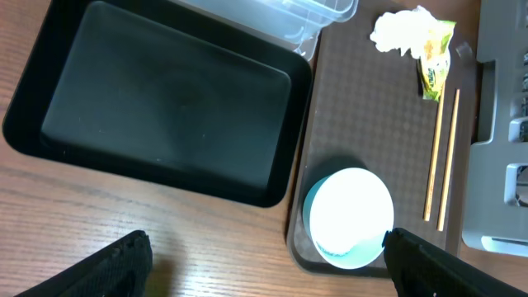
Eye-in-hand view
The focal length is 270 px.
Q1. Should a planner that only sees the left half of the picture be able to grasp the black tray at column 160, row 99?
A1. Yes.

Q2. Which way should the camera pan to push the brown serving tray at column 373, row 119 further from the centre of the view, right or left?
A2. Left.

Q3. Sideways bump of the white tissue with the gripper: trailing edge is right or left, camera view?
A3. Left.

